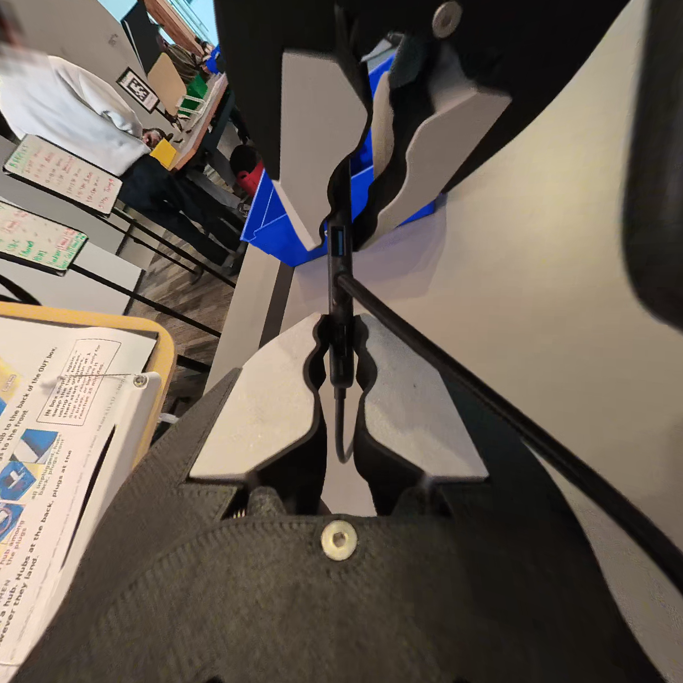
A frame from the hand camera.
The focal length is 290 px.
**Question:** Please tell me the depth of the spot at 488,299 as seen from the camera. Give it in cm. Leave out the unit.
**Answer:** 28.6

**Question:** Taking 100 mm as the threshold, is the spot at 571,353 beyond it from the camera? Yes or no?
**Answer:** yes

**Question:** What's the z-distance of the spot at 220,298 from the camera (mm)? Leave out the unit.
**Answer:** 2420

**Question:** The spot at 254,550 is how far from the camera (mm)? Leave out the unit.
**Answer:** 48

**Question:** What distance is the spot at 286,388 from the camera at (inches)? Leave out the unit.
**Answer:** 3.4

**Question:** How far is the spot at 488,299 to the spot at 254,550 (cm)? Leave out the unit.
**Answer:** 29.7

